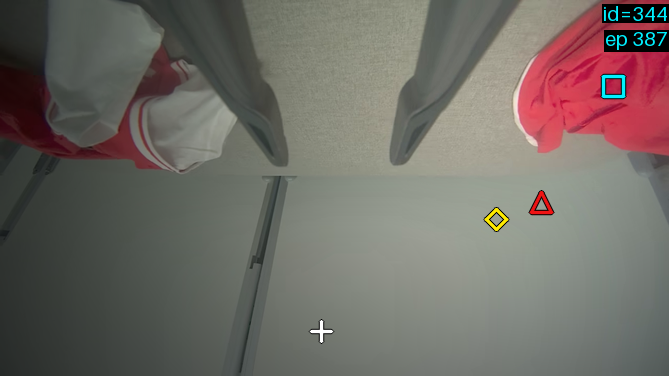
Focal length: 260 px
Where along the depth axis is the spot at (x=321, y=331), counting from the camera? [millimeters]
Around 572 millimetres.
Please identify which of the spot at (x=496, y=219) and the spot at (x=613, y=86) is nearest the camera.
The spot at (x=613, y=86).
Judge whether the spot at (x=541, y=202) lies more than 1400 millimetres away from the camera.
No.
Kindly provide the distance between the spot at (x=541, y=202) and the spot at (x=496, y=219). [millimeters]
Around 115 millimetres.
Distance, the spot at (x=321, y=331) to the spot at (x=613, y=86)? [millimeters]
Around 624 millimetres.
